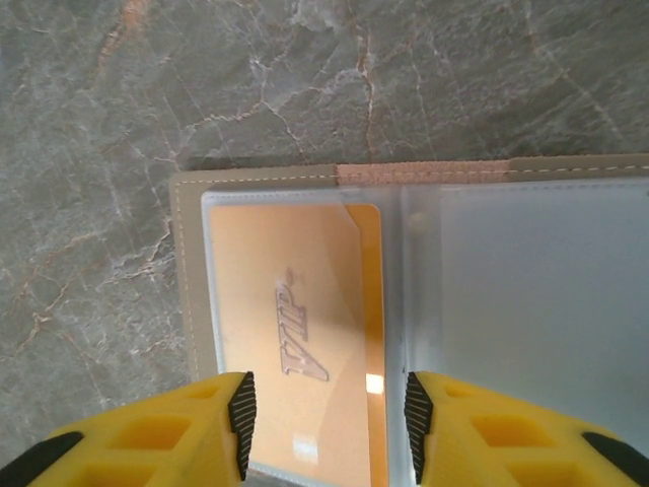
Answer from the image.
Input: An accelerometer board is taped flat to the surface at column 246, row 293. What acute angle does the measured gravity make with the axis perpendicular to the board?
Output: 5°
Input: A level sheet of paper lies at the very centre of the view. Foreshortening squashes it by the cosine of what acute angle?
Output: 28°
